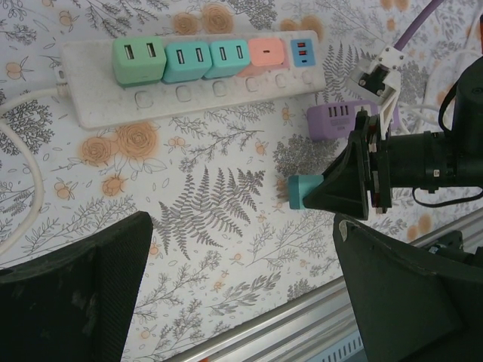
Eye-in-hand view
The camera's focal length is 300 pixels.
How wide is the teal plug @ (138, 56), so I know how far to open the claw? Answer: around 4.4 centimetres
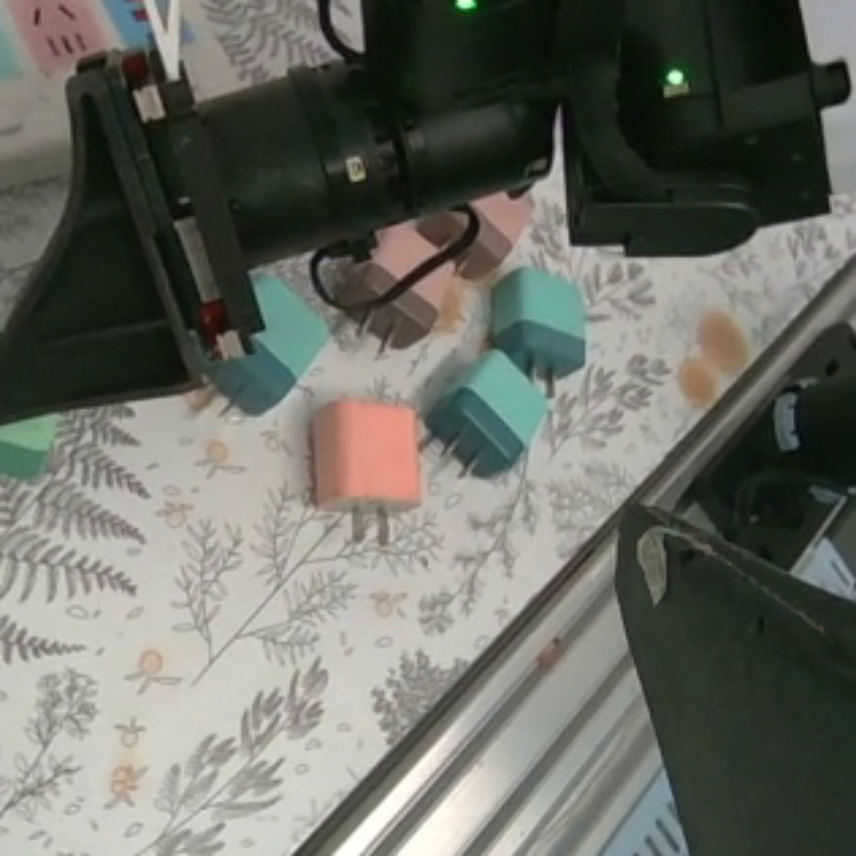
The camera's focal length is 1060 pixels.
How wide is the plug @ (488, 415), so I know how far to open the claw? Answer: around 5.1 centimetres
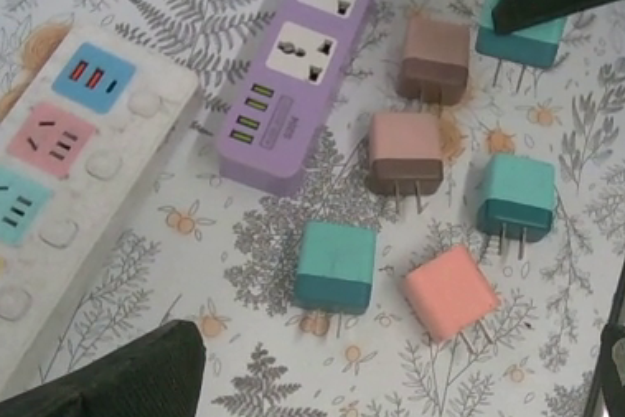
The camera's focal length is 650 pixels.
How wide is the green plug @ (335, 271), so I know how far to open the claw? Answer: around 4.0 centimetres
